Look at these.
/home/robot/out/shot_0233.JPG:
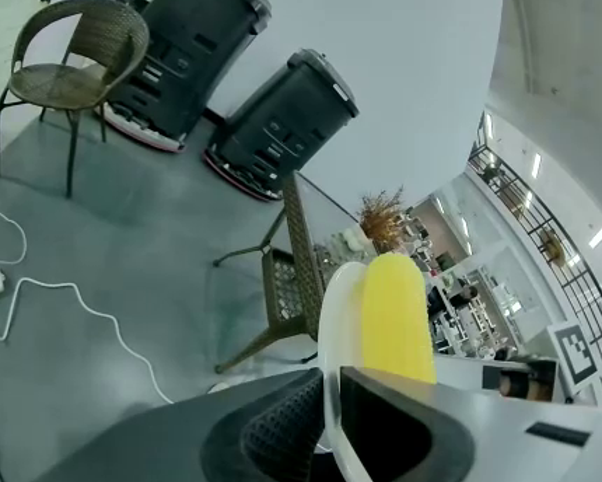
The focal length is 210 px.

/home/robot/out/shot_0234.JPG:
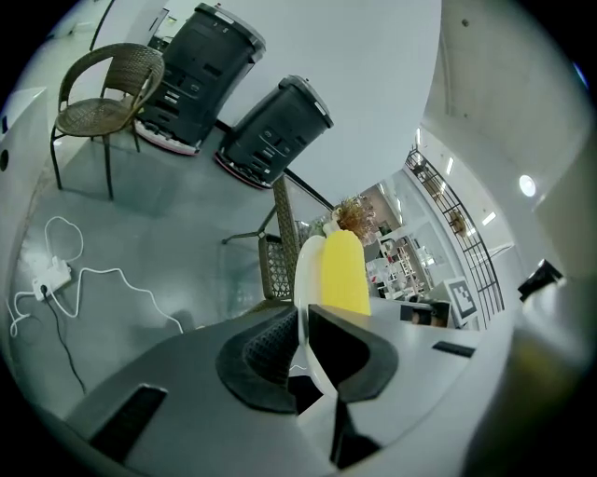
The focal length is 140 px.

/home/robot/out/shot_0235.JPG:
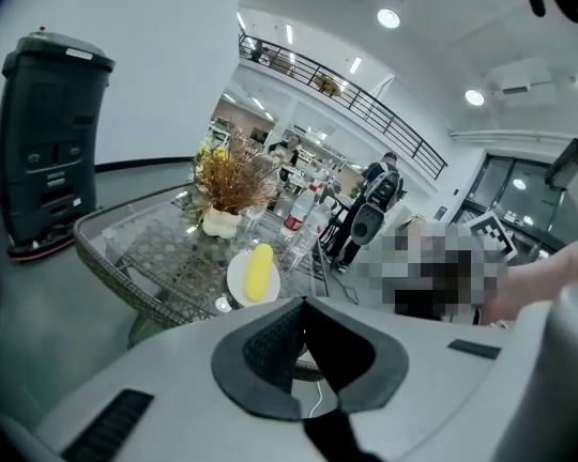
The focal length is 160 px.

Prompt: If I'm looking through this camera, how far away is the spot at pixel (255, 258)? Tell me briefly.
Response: The camera is 0.38m from the spot at pixel (255, 258).

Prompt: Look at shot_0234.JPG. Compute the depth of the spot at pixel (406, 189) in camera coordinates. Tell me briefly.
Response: The depth is 4.23m.

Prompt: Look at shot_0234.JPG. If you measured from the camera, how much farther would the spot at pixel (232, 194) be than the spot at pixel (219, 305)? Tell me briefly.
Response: Something like 0.45m.

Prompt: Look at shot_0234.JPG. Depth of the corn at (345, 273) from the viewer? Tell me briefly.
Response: Maybe 0.12m.

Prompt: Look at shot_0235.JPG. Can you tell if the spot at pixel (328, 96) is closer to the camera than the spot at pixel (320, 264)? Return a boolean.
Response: False

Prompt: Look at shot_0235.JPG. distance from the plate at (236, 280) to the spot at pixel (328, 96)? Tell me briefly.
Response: approx 5.52m

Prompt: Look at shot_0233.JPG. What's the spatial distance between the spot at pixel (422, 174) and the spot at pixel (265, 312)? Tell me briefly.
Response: About 2.99m apart.

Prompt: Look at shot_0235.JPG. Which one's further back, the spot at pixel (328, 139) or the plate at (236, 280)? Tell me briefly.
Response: The spot at pixel (328, 139) lies farther out.

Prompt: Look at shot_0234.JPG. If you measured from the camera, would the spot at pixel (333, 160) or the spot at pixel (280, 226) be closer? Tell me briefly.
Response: That's the spot at pixel (280, 226).

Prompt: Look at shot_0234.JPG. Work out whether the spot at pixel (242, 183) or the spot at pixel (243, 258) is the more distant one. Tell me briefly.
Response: The spot at pixel (242, 183) is more distant.

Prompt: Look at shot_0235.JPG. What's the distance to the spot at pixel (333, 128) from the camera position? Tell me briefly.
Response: Its depth is about 4.25m.

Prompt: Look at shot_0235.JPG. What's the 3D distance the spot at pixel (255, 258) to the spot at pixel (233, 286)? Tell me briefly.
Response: approx 0.08m

